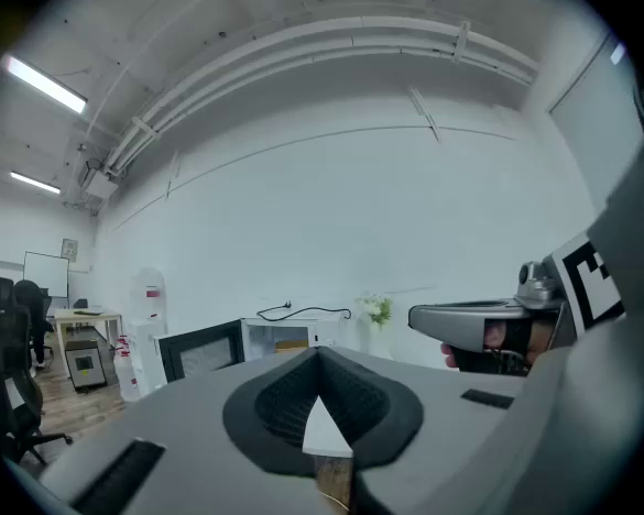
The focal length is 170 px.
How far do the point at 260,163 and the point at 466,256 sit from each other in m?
1.560

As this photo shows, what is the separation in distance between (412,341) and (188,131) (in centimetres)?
321.6

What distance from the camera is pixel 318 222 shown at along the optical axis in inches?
39.37

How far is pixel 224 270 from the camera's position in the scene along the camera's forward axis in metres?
1.097

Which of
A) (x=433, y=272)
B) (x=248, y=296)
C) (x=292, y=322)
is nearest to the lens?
(x=292, y=322)

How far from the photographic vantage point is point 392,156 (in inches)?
38.04

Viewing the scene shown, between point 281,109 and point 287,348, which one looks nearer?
point 287,348

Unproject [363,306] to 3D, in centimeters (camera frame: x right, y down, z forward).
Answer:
(22.9, 26.8, 87.5)

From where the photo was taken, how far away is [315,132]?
1.107m

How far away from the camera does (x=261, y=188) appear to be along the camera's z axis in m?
1.122

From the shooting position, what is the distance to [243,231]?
1.101 metres

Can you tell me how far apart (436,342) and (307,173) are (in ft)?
4.355

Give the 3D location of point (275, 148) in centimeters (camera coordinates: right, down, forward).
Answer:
(-36.2, -87.0, 115.6)

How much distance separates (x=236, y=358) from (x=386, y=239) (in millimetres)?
971

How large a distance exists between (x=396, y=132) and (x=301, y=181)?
0.787 metres

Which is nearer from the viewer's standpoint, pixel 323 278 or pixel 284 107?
pixel 323 278

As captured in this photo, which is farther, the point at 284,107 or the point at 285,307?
the point at 284,107

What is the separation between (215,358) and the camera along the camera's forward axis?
0.521 metres

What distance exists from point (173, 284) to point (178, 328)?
403mm

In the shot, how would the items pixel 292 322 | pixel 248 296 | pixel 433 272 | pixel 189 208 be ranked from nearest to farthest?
pixel 292 322 → pixel 433 272 → pixel 248 296 → pixel 189 208

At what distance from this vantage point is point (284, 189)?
1080 mm

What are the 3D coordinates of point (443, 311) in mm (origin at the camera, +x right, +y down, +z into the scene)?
(105, 47, 122)

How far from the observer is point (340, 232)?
38.02 inches
